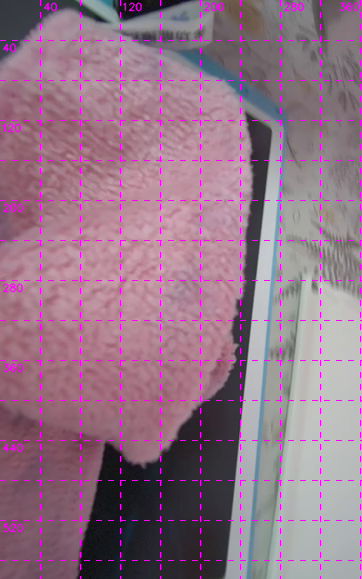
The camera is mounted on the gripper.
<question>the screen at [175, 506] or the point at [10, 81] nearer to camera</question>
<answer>the point at [10, 81]</answer>
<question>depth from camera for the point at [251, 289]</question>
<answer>about 14.5 centimetres</answer>
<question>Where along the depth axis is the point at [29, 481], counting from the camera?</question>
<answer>about 8.3 centimetres</answer>
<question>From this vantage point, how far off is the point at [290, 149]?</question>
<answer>about 20.0 centimetres</answer>
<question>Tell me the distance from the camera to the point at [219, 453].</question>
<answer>about 12.1 centimetres</answer>
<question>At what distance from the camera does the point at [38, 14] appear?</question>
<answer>about 13.1 centimetres</answer>
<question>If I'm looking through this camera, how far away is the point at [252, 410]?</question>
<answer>about 13.0 centimetres</answer>
